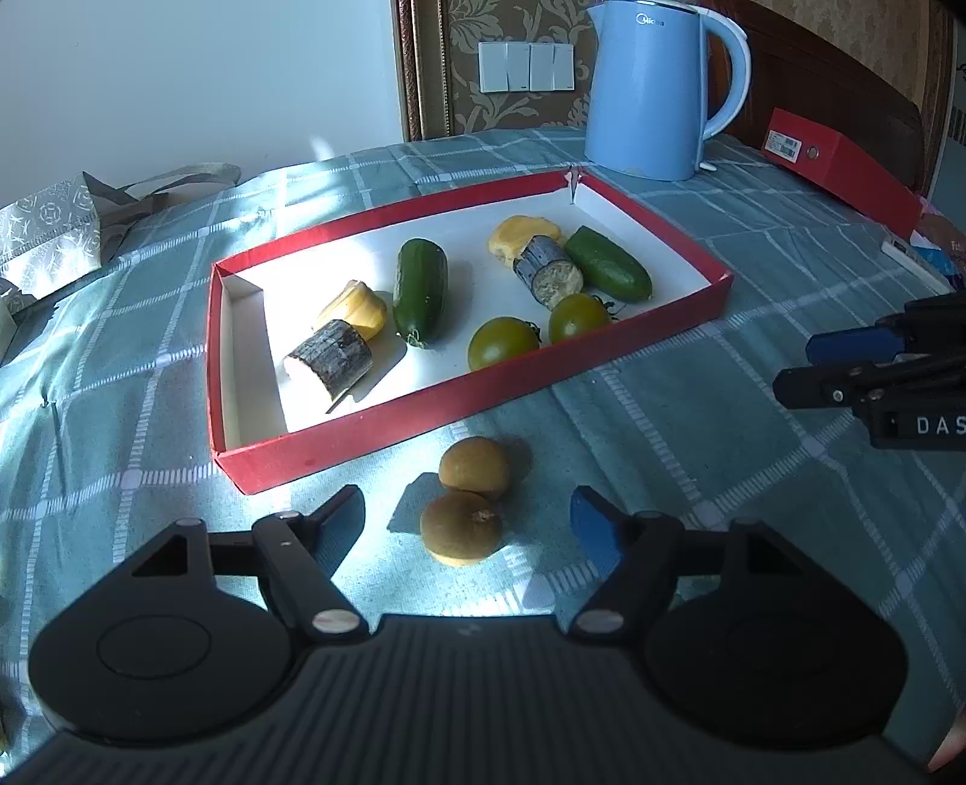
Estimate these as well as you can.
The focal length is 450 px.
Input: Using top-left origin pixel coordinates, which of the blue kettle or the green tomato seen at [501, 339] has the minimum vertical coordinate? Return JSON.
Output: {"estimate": "the blue kettle"}
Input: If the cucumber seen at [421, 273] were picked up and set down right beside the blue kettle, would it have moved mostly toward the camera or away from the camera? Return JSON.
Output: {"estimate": "away from the camera"}
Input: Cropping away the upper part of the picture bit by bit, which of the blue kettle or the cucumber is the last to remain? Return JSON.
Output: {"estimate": "the cucumber"}
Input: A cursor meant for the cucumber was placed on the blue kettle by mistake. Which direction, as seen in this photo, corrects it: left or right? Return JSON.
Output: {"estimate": "left"}
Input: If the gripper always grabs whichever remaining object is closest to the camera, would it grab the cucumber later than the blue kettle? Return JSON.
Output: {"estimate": "no"}
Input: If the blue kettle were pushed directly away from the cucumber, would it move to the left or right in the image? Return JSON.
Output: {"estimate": "right"}
